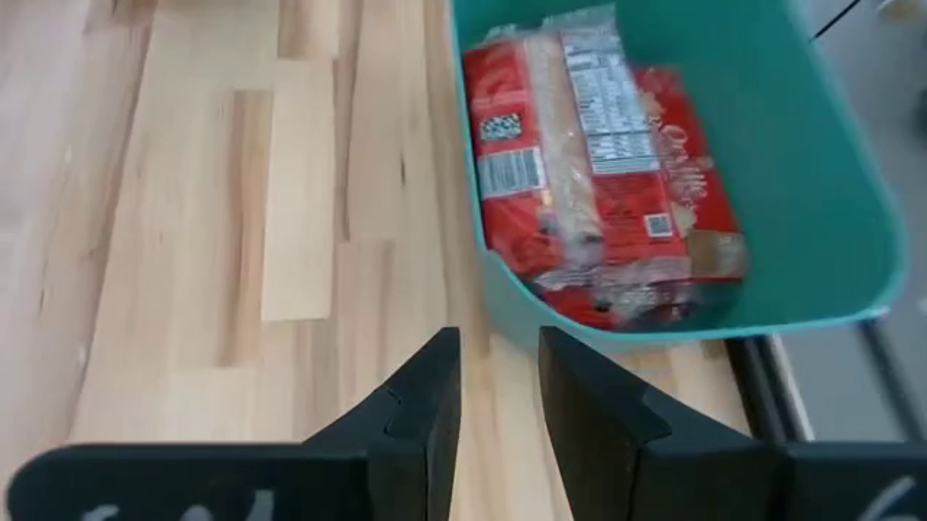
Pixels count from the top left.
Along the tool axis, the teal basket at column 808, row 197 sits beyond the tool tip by 14.8 cm.
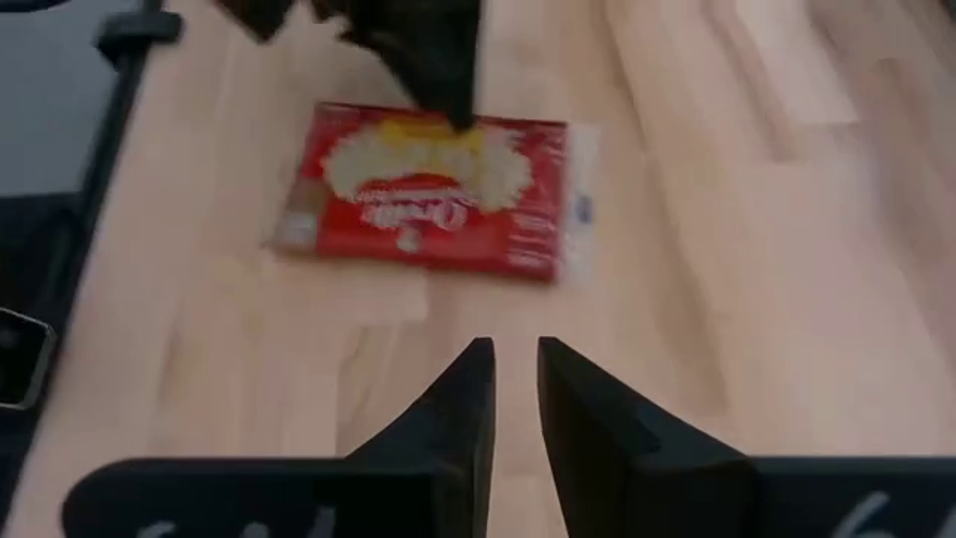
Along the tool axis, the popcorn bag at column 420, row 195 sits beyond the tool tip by 17.7 cm.
